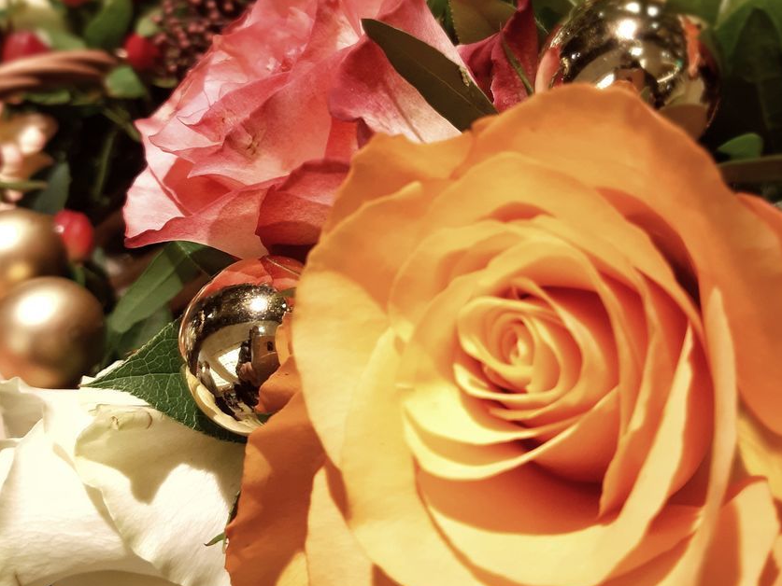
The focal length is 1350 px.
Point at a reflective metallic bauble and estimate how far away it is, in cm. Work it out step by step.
Location: (635, 55)
Edge pixels: (557, 29), (717, 84)
Size in pixels = √((717 - 557)² + (84 - 29)²) = 169 px
Actual size ≈ 2.7 cm
Distance = focal length · actual size / size in pixels = 1350 · 2.7 / 169 = 21.6 cm
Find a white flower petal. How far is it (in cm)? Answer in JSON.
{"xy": [168, 482], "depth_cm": 22.6}
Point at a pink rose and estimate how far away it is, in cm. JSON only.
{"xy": [283, 110], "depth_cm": 21.0}
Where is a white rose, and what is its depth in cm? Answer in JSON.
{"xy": [119, 538], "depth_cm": 22.5}
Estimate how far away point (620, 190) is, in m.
0.175
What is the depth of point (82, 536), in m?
0.226
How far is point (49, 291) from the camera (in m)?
0.289
